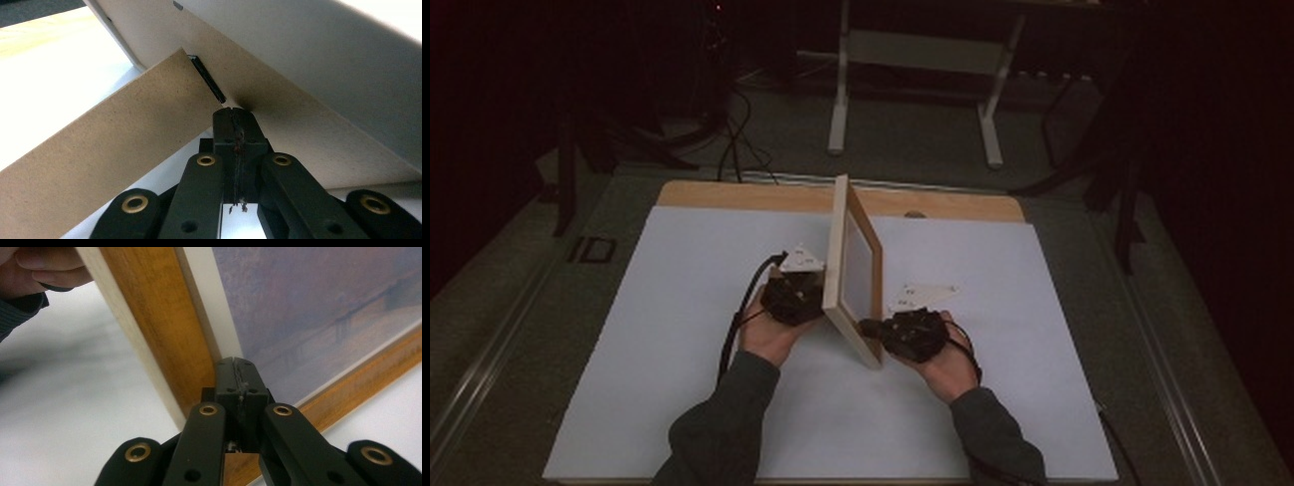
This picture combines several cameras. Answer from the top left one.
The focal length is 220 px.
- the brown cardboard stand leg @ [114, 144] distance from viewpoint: 130 mm
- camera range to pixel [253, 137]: 85 mm
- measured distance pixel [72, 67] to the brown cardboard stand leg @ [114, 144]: 189 mm
